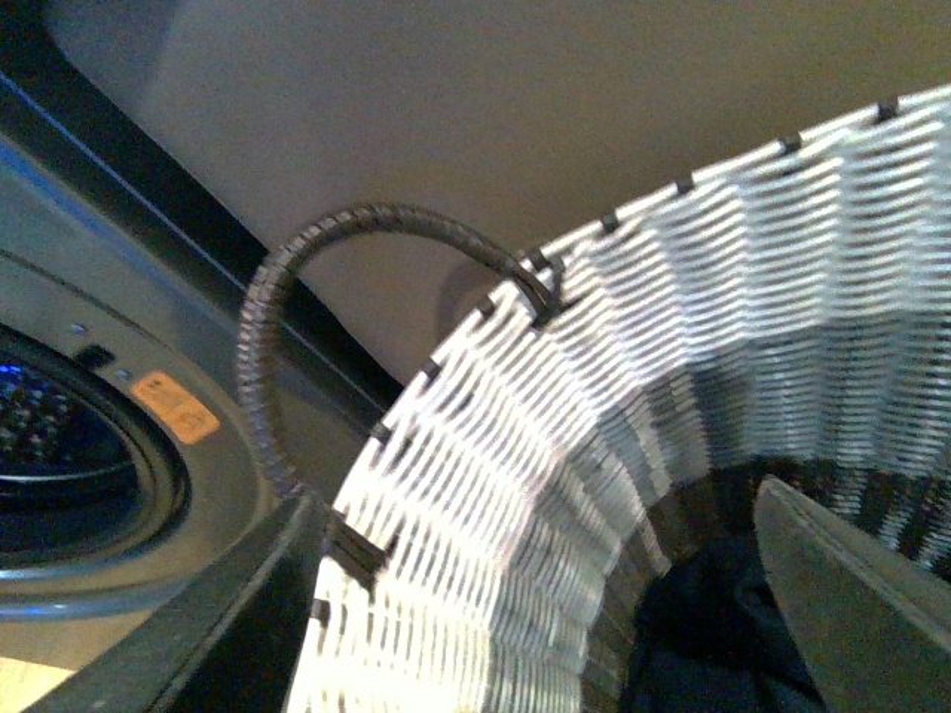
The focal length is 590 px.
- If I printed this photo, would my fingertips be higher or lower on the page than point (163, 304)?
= lower
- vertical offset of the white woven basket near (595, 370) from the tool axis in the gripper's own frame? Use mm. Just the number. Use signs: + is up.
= -88
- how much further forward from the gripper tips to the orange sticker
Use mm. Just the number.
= 233
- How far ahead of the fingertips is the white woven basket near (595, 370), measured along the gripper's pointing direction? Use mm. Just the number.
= 191
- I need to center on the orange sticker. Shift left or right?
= left
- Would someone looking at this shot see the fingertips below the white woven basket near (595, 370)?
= yes
